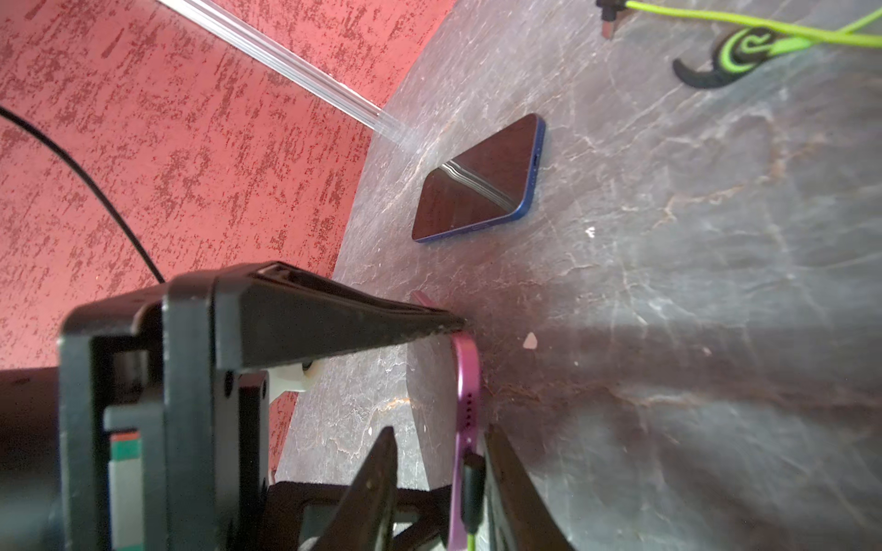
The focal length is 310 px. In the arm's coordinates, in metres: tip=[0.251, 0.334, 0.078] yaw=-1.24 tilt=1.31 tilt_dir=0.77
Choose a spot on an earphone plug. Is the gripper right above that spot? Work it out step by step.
Earphone plug: at (472, 476)
Going straight down, the gripper lands at: (437, 446)
Error right in the picture ≈ -0.003 m
Error up in the picture ≈ -0.008 m
Picture right, in the arm's axes = (cos(yaw), sin(yaw)) = (cos(-1.24), sin(-1.24)) = (0.325, -0.946)
Picture up, in the arm's axes = (-sin(yaw), cos(yaw)) = (0.946, 0.325)
Move = error right × picture right + error up × picture up = -0.003 × (0.325, -0.946) + (-0.008) × (0.946, 0.325) = (-0.009, 0.000) m
New position = tip + move = (0.251, 0.334) + (-0.009, 0.000) = (0.242, 0.334) m
Length of the move = √((-0.009)² + 0.000²) = 0.009 m
Lined up (within 0.02 m)? 0.009 < 0.02, so yes
